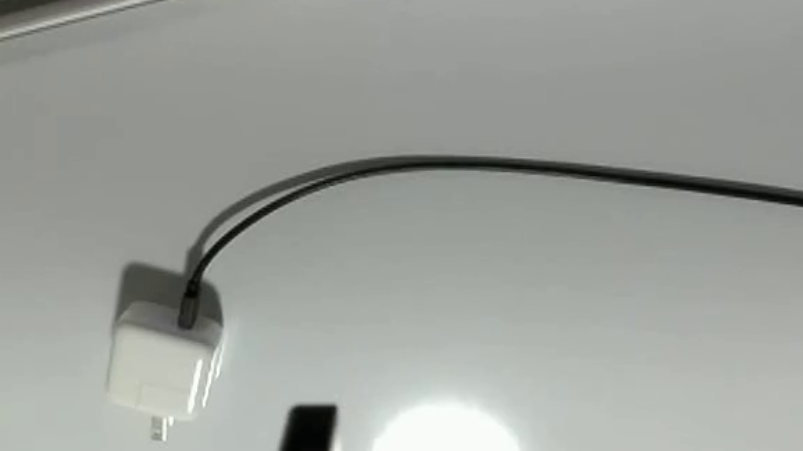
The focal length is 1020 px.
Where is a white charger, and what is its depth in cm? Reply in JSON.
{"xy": [166, 358], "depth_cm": 45.8}
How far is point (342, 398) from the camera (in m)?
0.500
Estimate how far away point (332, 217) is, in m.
0.460
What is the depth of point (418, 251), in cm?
46.7
